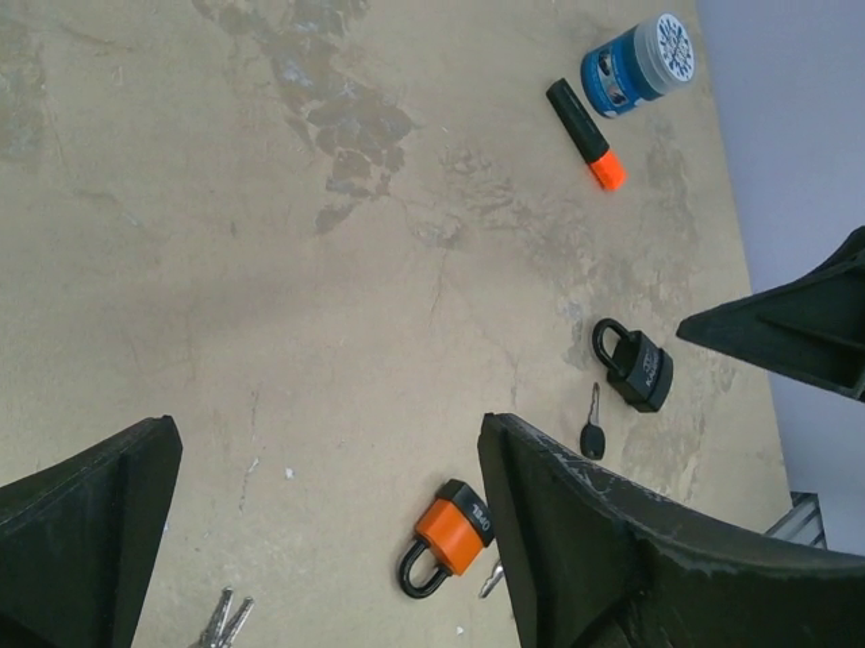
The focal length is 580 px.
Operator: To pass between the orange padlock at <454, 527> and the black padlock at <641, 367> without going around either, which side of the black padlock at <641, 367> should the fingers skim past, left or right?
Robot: Left.
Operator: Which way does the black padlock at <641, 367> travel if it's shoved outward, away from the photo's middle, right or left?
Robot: Right.
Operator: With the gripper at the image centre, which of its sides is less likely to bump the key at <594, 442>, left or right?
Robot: Left.
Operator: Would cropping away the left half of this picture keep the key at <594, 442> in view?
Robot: Yes.
